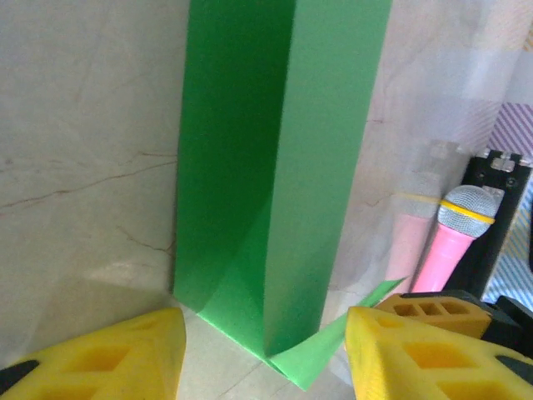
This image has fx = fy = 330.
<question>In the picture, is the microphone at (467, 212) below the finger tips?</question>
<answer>no</answer>
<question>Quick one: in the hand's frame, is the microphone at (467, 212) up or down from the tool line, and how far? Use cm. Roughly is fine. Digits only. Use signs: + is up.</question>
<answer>-8</answer>
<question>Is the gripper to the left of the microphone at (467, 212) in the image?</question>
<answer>yes</answer>
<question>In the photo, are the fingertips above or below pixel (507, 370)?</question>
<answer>above</answer>
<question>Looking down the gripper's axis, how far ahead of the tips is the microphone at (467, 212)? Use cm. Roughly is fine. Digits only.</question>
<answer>22</answer>
